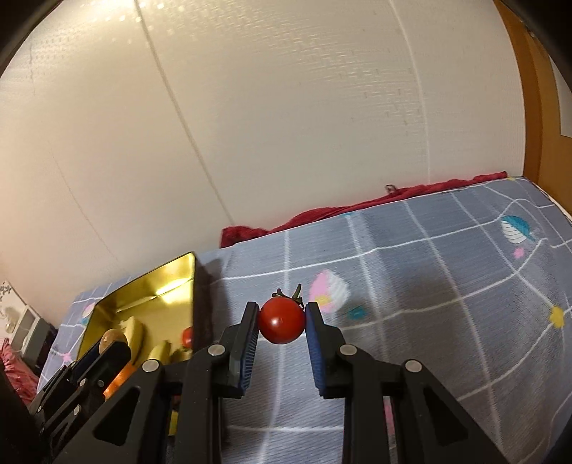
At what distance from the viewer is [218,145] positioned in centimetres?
32.7

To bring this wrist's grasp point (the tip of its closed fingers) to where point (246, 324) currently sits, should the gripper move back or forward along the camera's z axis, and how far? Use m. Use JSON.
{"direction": "back", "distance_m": 0.029}

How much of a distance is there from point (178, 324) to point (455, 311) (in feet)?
1.180

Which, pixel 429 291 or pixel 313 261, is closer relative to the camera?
pixel 429 291

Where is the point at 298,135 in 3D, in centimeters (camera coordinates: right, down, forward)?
(2.7, -18.0, 31.4)

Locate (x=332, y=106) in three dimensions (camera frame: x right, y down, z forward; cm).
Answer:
(7.9, -22.0, 28.0)

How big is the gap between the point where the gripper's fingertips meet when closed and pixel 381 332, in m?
0.125

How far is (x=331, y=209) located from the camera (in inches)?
14.96

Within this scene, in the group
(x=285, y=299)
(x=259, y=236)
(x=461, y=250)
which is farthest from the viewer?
(x=259, y=236)

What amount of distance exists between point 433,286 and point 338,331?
18.1 centimetres

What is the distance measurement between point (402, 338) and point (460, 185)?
1.121 feet

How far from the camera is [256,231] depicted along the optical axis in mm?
419

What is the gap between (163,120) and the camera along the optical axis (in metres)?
0.291

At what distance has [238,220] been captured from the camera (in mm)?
417

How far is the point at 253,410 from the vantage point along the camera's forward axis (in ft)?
0.547

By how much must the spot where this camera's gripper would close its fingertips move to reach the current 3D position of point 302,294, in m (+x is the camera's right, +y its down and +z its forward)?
(0.024, 0.021, 0.138)

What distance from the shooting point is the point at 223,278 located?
13.15 inches

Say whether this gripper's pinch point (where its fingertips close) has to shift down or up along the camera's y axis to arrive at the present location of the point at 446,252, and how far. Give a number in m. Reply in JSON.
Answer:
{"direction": "up", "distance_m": 0.032}

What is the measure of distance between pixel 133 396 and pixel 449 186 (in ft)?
1.612

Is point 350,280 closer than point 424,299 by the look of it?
No

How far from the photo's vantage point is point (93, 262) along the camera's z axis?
50.5 centimetres

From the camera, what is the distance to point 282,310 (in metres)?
0.115

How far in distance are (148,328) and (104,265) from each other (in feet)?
1.302

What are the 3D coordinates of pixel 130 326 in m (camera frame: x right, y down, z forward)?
(-0.244, 0.125, 0.275)

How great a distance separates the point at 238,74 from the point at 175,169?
0.204 metres

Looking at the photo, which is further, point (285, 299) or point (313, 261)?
point (313, 261)

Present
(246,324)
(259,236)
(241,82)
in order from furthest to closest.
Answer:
1. (259,236)
2. (241,82)
3. (246,324)
